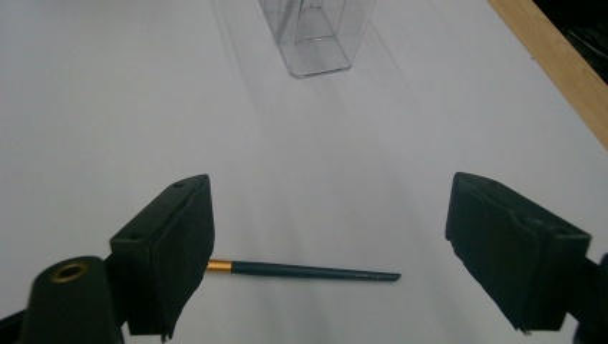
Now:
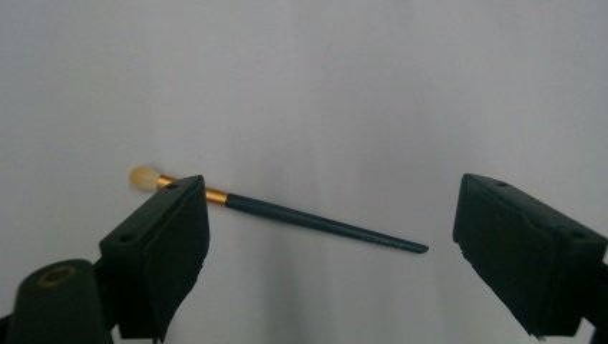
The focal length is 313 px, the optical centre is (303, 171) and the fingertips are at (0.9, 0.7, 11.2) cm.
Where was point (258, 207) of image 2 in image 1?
[259, 268]
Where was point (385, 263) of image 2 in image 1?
[369, 295]
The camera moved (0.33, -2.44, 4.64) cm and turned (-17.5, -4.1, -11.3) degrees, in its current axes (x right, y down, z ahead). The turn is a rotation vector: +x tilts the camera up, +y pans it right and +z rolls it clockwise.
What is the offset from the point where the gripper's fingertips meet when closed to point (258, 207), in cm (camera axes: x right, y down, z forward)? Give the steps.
Same point in image 1: (259, 268)
Lens distortion: small
Corrected for the turn = (259, 268) rotated by (17.5, 4.1, 11.3) degrees = (275, 162)
Parallax in y = 162 - 207 = -45 px
Pixels from centre = 162 - 171 = -9 px
Depth = (focal length * move down - pixels from centre * move ahead) / parallax = (313 * (-2.44) - (-9) * 4.64) / (-45) = (-763.72 - (-41.76)) / (-45) = -721.96 / (-45) = 16.0 cm
Right of the camera = (x - centre x) * depth / focal length = (258 - 303) * 16.0 / 313 = -2.3 cm
Down from the camera = (y - centre y) * depth / focal length = (207 - 171) * 16.0 / 313 = 1.8 cm
Offset = (right, down, depth) - fingertips = (-2.3, 1.8, 16.0) - (0.9, 0.7, 11.2) = (-3.2, 1.1, 4.8) cm
Between the fingers? no
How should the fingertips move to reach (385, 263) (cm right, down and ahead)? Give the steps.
Same point in image 1: (369, 295)
Lens distortion: small
Corrected for the turn = (369, 295) rotated by (17.5, 4.1, 11.3) degrees = (372, 207)
Parallax in y = 207 - 263 = -56 px
Pixels from centre = 207 - 171 = 36 px
Depth = (focal length * move down - pixels from centre * move ahead) / parallax = (313 * (-2.44) - 36 * 4.64) / (-56) = (-763.72 - 167.04) / (-56) = -930.76 / (-56) = 16.6 cm
Right of the camera = (x - centre x) * depth / focal length = (385 - 303) * 16.6 / 313 = 4.3 cm
Down from the camera = (y - centre y) * depth / focal length = (263 - 171) * 16.6 / 313 = 4.9 cm
Offset = (right, down, depth) - fingertips = (4.3, 4.9, 16.6) - (0.9, 0.7, 11.2) = (3.4, 4.2, 5.4) cm
Between the fingers? no
